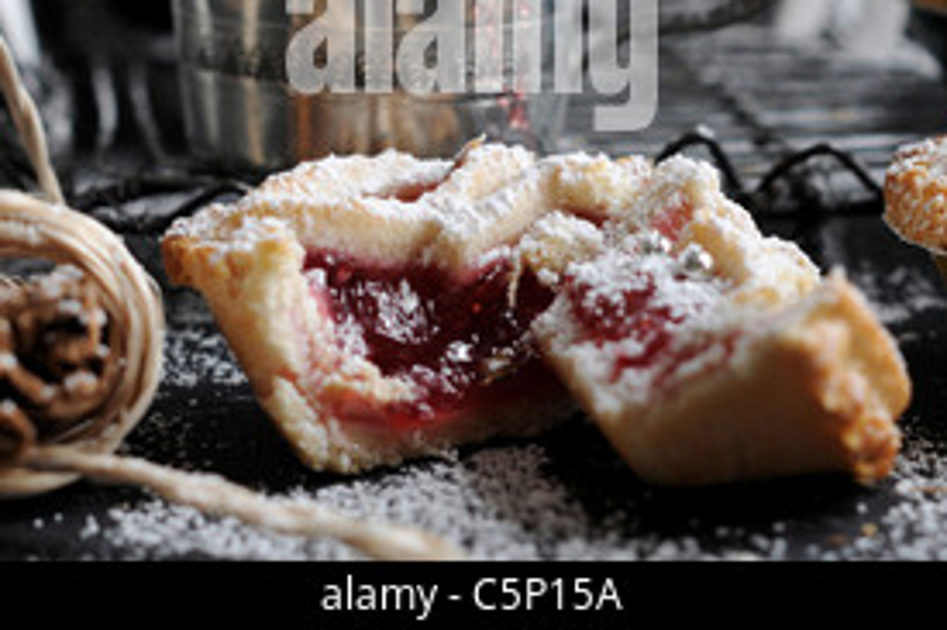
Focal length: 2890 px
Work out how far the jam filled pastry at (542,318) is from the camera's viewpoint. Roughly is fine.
406 mm
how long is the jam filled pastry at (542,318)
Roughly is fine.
103 mm
